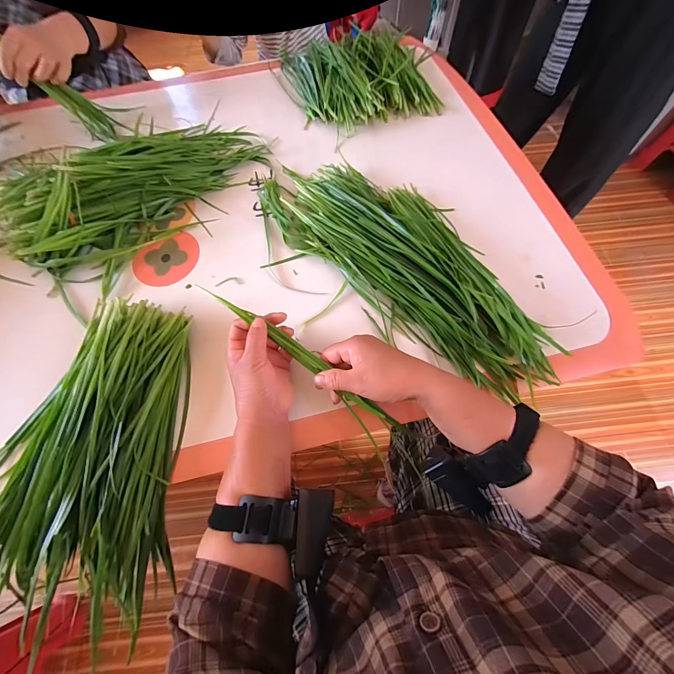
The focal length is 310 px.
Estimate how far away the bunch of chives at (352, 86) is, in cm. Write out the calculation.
Edge pixels: (286, 78), (426, 54)
Physical span: about 26.7 cm
Span in the image = sqrt((426 - 286)^2 + (78 - 54)^2) = 142 px
Distance = focal length * physical span / span in the image = 310 * 26.7 / 142 = 58.3 cm
